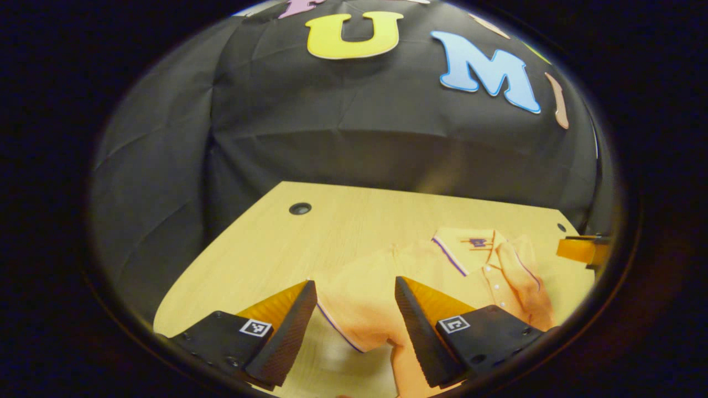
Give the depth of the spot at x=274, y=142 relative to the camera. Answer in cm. About 52.6 centimetres.
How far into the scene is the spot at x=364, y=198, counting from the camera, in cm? The depth is 46.6 centimetres.
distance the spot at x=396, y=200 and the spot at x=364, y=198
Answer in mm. Looks like 84 millimetres.
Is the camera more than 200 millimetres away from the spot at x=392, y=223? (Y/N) Y
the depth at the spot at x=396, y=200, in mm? Somewhere near 454 millimetres.
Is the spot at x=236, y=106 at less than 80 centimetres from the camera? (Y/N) Y
